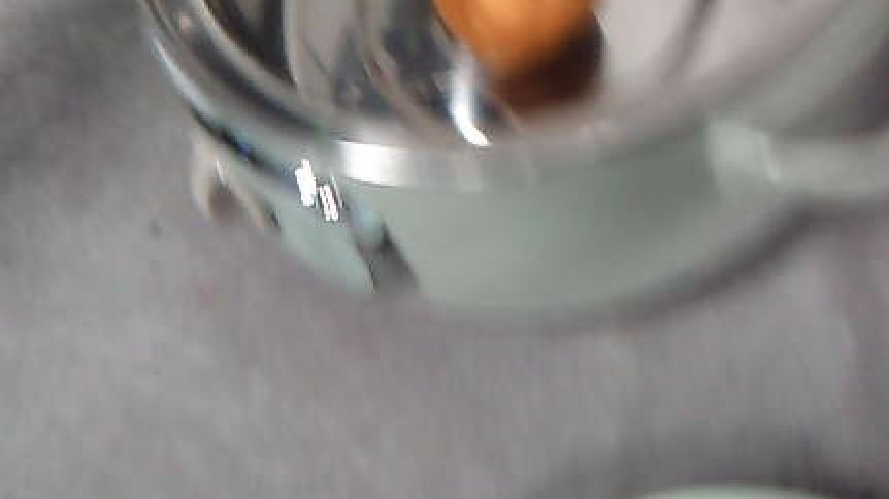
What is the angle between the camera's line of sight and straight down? 24°
